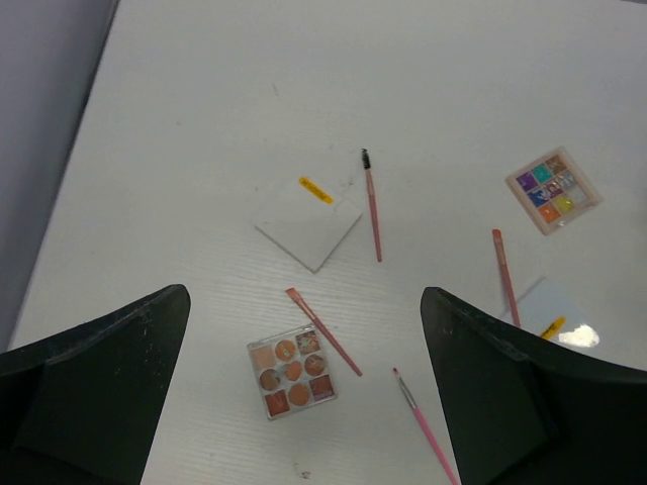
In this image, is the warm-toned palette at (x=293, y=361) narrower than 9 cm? yep
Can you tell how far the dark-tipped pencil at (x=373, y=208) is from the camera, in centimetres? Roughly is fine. 40 cm
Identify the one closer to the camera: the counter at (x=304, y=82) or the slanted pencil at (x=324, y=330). the slanted pencil
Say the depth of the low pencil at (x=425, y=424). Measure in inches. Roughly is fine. 14 in
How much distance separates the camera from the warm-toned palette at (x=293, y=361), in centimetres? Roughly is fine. 36 cm
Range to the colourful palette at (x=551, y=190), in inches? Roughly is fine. 16 in
